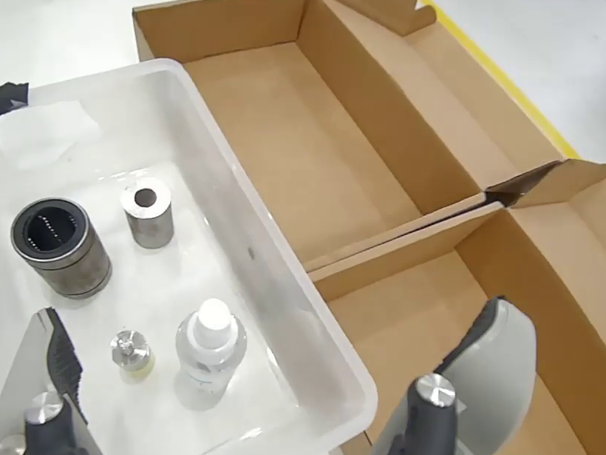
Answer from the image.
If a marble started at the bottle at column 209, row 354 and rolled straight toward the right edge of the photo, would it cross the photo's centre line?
yes
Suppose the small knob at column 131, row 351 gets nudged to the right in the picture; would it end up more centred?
yes
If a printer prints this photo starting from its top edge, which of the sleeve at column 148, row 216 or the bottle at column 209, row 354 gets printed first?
the sleeve
